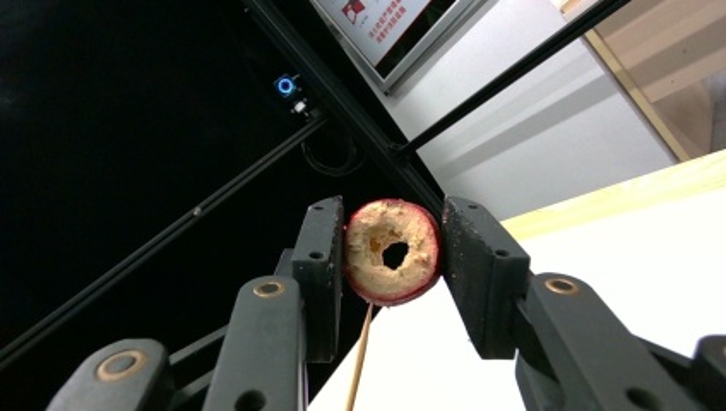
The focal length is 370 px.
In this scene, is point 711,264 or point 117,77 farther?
point 117,77

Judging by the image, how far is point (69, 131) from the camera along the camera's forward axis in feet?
3.65

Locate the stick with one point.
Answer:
[360,363]

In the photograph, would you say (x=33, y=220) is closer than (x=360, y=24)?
Yes

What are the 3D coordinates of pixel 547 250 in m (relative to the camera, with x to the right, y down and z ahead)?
(0.189, 0.047, 0.379)

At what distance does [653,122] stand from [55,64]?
190.0 centimetres

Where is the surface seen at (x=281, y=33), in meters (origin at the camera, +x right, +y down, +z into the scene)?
(-0.299, -0.637, 1.376)

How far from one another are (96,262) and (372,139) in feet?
3.28

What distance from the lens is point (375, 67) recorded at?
5.480 ft

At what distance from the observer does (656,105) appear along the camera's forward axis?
1202mm

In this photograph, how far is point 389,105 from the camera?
1743 millimetres

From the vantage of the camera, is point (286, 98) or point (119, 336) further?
point (286, 98)

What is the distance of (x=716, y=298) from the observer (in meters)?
0.22

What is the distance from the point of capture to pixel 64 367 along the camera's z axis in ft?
3.25

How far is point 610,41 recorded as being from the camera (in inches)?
46.65

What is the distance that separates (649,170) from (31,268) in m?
1.95

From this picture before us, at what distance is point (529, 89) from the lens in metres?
1.38

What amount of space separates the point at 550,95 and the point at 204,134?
1246 millimetres
